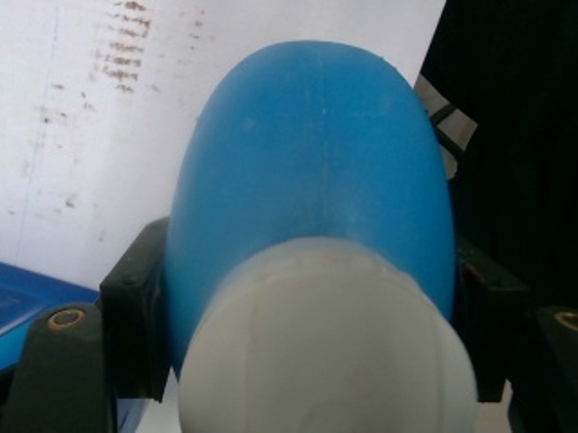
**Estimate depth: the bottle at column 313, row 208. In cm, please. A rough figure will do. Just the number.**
7

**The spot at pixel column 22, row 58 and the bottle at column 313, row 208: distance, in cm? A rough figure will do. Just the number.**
37

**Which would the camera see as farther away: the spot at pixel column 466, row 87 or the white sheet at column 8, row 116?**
spot at pixel column 466, row 87

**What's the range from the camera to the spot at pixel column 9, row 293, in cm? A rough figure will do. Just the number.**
31

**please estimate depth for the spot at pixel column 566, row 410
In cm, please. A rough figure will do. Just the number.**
6

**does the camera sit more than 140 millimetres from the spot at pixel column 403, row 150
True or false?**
False

